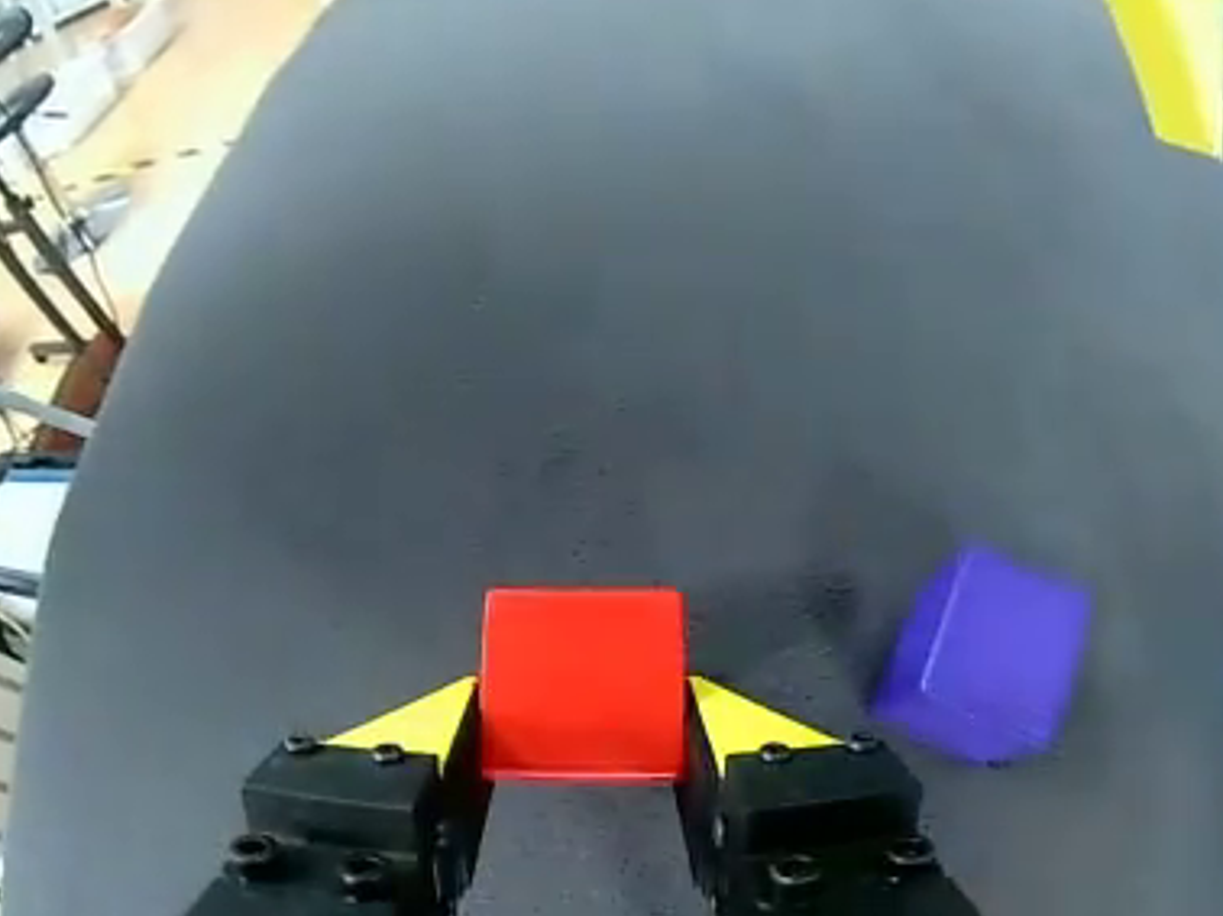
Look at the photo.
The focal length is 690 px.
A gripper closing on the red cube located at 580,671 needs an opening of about 29 millimeters.
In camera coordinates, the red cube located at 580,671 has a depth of 94 millimeters.
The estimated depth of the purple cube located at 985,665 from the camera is 100 millimeters.
